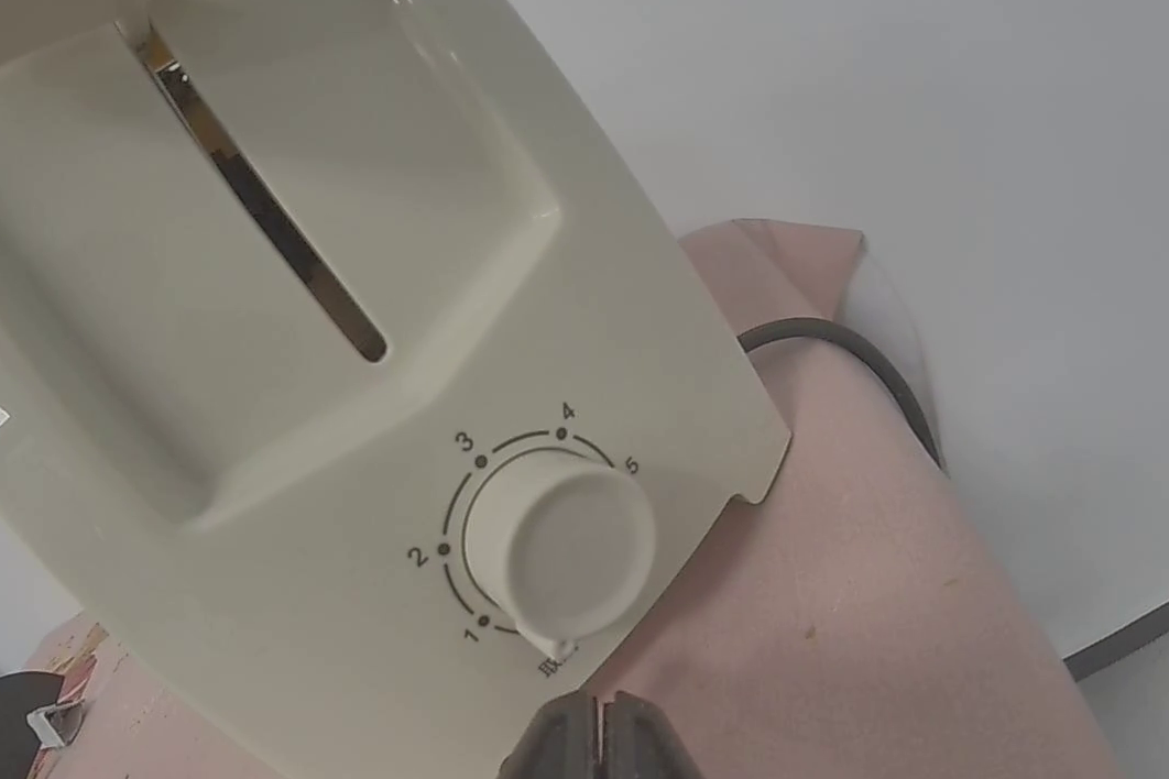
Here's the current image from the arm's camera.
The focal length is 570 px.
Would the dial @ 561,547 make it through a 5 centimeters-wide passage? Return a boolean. True
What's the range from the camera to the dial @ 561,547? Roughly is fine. 9 centimeters or so.
